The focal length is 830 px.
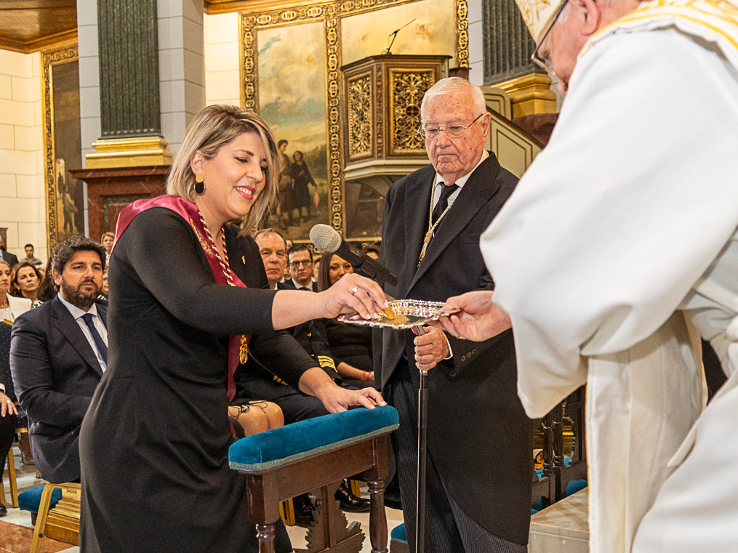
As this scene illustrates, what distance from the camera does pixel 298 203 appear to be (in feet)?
39.4

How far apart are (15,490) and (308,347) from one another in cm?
199

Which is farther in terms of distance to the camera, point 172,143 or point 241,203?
point 172,143

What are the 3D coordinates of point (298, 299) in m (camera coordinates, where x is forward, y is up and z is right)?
(1.82, -0.05, -0.15)

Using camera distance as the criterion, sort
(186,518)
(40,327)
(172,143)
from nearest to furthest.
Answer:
(186,518), (40,327), (172,143)

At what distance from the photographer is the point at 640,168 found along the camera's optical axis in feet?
3.33

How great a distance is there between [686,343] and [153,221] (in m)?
1.21

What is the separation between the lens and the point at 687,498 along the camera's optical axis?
1107 mm

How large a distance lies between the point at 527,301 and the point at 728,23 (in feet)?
1.45

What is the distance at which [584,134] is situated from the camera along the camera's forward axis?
3.44ft

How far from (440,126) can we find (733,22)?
159 cm

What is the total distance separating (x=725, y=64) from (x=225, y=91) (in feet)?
39.6

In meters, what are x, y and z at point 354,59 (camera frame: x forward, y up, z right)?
(11.64, 3.05, -0.20)

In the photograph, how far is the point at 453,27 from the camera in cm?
1065

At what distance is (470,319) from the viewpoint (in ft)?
6.77

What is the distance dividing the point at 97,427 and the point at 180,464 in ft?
0.70

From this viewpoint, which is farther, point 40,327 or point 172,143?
point 172,143

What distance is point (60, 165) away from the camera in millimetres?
14233

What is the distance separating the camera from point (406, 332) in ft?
8.52

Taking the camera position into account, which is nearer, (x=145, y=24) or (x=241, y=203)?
(x=241, y=203)

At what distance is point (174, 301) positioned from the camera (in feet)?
6.09

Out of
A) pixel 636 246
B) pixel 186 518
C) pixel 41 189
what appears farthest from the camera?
pixel 41 189

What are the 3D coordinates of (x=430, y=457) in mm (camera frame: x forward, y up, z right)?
(2639, -580, 197)
